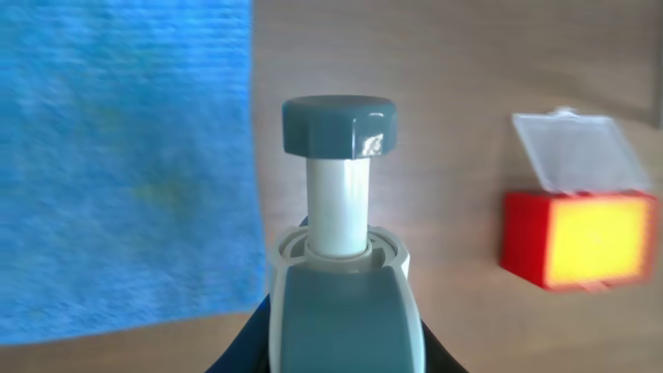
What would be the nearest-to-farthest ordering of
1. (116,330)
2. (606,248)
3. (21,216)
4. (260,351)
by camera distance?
1. (260,351)
2. (21,216)
3. (116,330)
4. (606,248)

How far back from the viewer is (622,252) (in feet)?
1.054

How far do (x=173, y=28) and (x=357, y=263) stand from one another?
26.6cm

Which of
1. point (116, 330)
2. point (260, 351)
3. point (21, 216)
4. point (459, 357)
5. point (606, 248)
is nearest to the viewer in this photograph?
point (260, 351)

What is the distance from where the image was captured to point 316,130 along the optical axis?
7.1 centimetres

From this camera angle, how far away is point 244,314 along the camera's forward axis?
302mm

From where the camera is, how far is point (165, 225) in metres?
0.278

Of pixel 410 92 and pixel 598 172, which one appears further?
pixel 598 172

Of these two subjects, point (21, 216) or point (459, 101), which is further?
point (459, 101)

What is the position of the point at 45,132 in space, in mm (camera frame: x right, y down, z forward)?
(-212, -42, 252)

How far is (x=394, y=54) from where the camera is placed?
312mm

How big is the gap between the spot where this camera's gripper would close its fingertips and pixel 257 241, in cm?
20.9

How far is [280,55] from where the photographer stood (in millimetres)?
288

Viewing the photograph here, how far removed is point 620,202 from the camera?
1.033 feet

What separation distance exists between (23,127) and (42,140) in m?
0.015

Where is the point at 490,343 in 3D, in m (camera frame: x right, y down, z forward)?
(0.183, 0.172, 0.369)

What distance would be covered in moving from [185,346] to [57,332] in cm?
9.9

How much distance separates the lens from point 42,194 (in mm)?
256

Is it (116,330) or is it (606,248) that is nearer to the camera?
(116,330)

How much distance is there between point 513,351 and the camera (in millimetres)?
377

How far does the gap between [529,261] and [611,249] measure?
0.076m

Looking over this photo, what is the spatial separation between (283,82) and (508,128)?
9.27 inches

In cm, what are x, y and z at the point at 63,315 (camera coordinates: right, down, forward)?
(-21.0, 10.2, 26.7)

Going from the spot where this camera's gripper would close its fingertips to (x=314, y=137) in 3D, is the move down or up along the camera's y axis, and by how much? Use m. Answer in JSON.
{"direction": "up", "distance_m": 0.046}

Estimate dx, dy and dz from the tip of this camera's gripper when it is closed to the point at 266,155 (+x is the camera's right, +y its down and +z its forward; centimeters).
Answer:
(-5.1, -6.4, 19.7)

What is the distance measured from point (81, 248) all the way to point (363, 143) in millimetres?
286

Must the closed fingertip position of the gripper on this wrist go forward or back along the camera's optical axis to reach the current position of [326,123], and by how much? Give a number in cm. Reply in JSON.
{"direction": "back", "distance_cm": 2.7}
